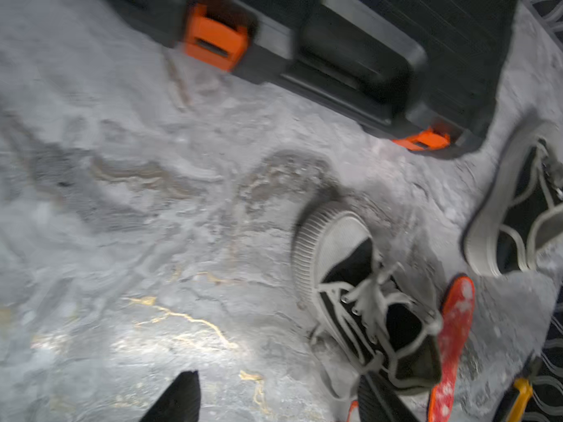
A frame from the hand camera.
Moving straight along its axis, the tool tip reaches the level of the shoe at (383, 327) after 13 centimeters.
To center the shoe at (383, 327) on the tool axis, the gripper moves 10 centimeters right and 10 centimeters down.
